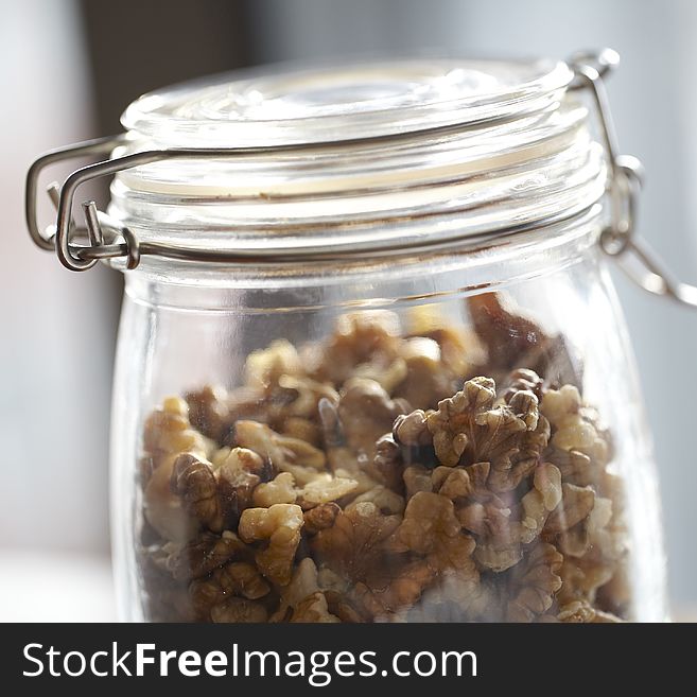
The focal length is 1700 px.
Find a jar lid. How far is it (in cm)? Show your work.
Pixel: (354, 166)
Edge pixels: (25, 187), (635, 160)
Apparent size = √((635 − 25)² + (187 − 160)²) = 611 px
True size ≈ 12.3 cm
Depth = focal length × true size / apparent size = 1700 × 12.3 / 611 = 34.2 cm
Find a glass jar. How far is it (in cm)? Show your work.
Pixel: (372, 349)
Edge pixels: (197, 84), (553, 620)
Apparent size = √((553 − 197)² + (620 − 84)²) = 643 px
True size ≈ 13.0 cm
Depth = focal length × true size / apparent size = 1700 × 13.0 / 643 = 34.4 cm
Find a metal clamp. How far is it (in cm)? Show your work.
Pixel: (132, 250)
Edge pixels: (25, 208), (641, 187)
Apparent size = √((641 − 25)² + (208 − 187)²) = 616 px
True size ≈ 13.1 cm
Depth = focal length × true size / apparent size = 1700 × 13.1 / 616 = 36.2 cm
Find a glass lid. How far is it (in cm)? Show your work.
Pixel: (342, 102)
Edge pixels: (122, 121), (571, 76)
Apparent size = √((571 − 122)² + (121 − 76)²) = 451 px
True size ≈ 9.5 cm
Depth = focal length × true size / apparent size = 1700 × 9.5 / 451 = 35.8 cm
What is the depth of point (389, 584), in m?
0.336
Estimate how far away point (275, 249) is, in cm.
33.8
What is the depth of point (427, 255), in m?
0.342
